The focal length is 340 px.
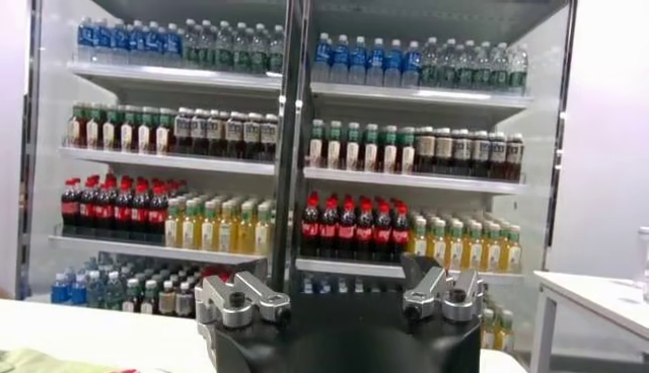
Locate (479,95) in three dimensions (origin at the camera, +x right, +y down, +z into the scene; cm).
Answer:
(61.6, -38.6, 136.6)

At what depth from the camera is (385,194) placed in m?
1.625

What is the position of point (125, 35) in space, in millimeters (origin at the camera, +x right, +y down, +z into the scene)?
(-835, -635, 1370)

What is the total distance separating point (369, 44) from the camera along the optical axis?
1.411 metres

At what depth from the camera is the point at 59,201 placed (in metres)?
1.386

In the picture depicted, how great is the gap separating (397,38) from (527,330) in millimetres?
1356

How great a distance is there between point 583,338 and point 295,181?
193.3 cm

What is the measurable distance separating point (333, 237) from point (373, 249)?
0.168 metres

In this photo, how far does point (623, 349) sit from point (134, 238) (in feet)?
8.602

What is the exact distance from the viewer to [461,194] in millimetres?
1640

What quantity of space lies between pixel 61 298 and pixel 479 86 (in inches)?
74.47

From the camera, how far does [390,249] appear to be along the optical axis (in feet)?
4.349

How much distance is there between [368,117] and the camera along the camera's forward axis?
158.4cm

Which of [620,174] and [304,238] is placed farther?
[620,174]

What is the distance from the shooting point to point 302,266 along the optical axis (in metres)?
1.285

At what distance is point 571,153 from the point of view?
1901 millimetres

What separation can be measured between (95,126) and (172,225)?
519 mm

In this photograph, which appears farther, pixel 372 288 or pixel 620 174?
pixel 620 174

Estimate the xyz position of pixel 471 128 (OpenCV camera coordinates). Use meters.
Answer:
(0.693, -0.302, 1.627)

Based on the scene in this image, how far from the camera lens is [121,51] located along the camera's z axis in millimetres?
1376

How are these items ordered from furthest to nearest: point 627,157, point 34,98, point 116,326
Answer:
1. point 627,157
2. point 34,98
3. point 116,326

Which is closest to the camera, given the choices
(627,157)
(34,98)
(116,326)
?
(116,326)
